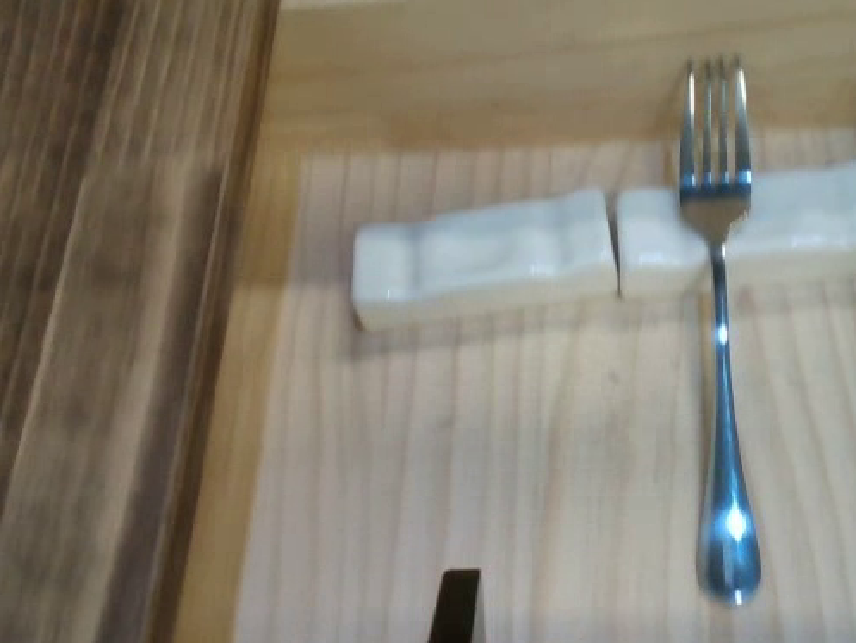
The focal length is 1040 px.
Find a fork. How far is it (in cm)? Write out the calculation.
Position in the image: (715, 199)
Opposite edges: (712, 64), (725, 600)
Span in pixels = √((725 − 712)² + (600 − 64)²) = 536 px
True span ≈ 19.9 cm
Depth = focal length × true span / span in pixels = 1040 × 19.9 / 536 = 38.6 cm
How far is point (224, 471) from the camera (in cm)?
40.9
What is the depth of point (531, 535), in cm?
37.9
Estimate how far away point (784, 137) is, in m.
0.428
